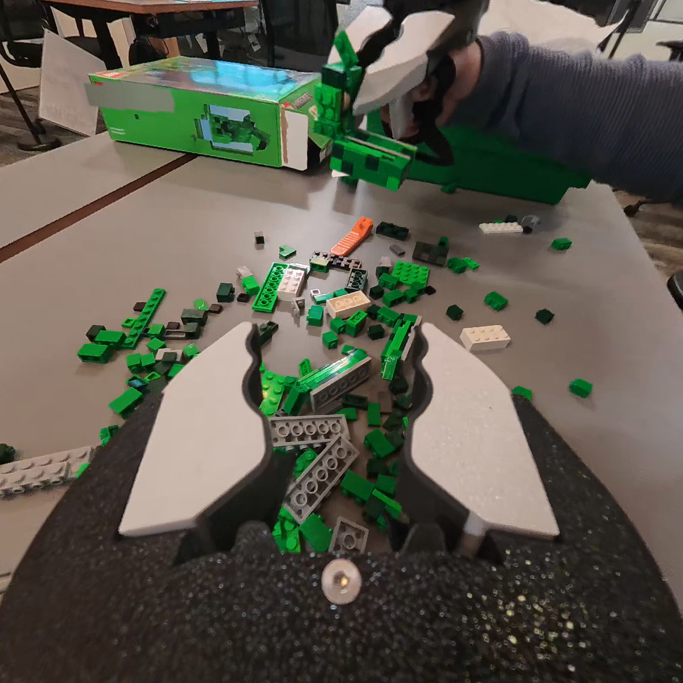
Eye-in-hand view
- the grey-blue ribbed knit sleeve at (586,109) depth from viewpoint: 30.2 cm
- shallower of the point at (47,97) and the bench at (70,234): the bench at (70,234)
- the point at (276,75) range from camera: 52.4 cm
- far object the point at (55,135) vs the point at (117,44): the point at (117,44)
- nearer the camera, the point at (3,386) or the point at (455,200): the point at (3,386)
